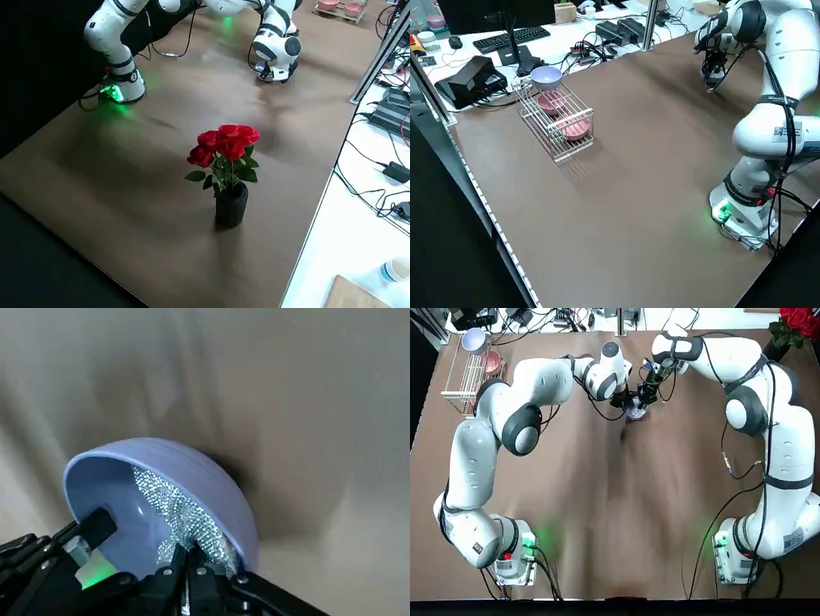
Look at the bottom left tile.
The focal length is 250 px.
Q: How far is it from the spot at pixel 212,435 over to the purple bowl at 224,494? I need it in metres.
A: Best guess: 0.050 metres.
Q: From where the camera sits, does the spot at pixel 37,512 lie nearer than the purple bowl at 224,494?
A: No
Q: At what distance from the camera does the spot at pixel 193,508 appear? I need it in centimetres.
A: I'd say 13.0 centimetres.
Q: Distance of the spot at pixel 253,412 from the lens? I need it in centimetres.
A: 13.3 centimetres or so.
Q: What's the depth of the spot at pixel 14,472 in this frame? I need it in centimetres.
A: About 35.5 centimetres from the camera.
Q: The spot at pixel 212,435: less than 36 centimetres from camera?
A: Yes
